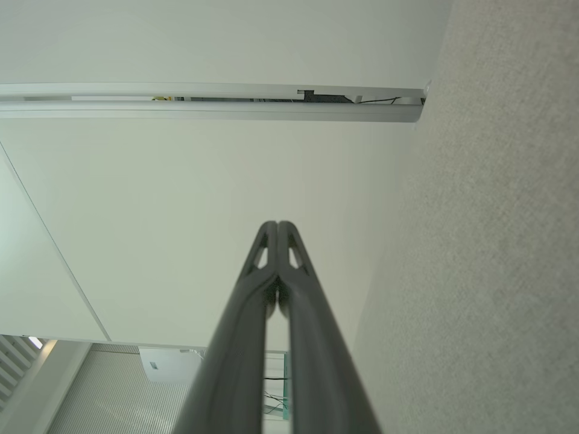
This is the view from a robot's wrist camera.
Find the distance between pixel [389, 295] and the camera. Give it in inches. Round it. 17 inches
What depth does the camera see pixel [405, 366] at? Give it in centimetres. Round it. 36 centimetres
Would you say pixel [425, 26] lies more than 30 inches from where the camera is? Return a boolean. False
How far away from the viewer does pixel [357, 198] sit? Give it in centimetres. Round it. 77 centimetres
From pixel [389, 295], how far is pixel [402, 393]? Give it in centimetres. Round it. 13 centimetres
